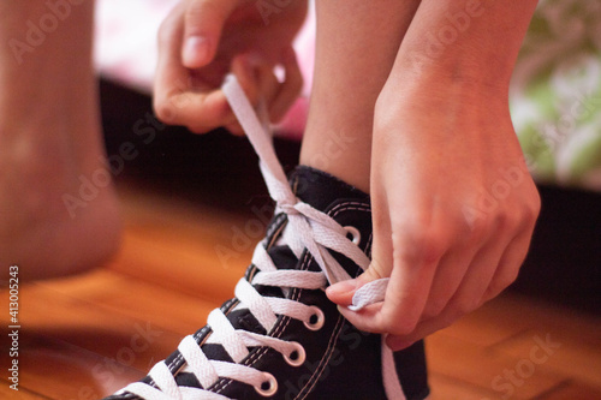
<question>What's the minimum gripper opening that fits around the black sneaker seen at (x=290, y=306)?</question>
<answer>10.0 cm</answer>
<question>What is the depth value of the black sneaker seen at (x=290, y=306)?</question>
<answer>48.3 cm</answer>
